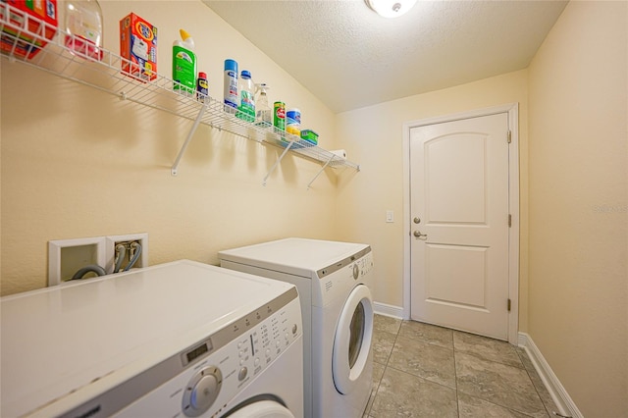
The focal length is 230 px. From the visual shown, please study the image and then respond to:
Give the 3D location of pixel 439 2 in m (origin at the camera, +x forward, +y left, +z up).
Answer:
(1.27, -0.70, 1.16)

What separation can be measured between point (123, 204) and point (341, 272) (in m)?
0.99

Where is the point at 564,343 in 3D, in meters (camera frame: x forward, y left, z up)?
(1.32, -1.46, -0.79)

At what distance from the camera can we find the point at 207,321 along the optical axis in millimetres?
534

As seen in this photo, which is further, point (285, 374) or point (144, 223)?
point (144, 223)

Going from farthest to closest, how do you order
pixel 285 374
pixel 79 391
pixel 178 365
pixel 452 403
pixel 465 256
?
1. pixel 465 256
2. pixel 452 403
3. pixel 285 374
4. pixel 178 365
5. pixel 79 391

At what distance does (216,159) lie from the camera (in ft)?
4.34

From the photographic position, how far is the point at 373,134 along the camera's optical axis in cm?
253

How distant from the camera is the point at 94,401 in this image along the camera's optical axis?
323 mm

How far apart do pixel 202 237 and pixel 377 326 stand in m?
1.88

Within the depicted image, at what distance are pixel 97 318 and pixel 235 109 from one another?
92 centimetres

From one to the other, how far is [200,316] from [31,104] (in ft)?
3.01

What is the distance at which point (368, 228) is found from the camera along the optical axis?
2.55 metres

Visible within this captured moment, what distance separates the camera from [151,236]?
3.43 ft

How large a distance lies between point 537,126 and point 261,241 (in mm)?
2235

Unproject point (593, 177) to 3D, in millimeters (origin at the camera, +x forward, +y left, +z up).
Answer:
(1101, -1357, 155)

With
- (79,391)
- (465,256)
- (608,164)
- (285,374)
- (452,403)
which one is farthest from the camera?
(465,256)

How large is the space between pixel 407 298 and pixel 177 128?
8.03 ft

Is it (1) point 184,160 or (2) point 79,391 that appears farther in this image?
(1) point 184,160

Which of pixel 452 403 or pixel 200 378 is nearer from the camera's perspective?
pixel 200 378

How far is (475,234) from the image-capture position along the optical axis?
6.82ft

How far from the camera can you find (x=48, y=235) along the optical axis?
787 mm

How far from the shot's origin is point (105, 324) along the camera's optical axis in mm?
529
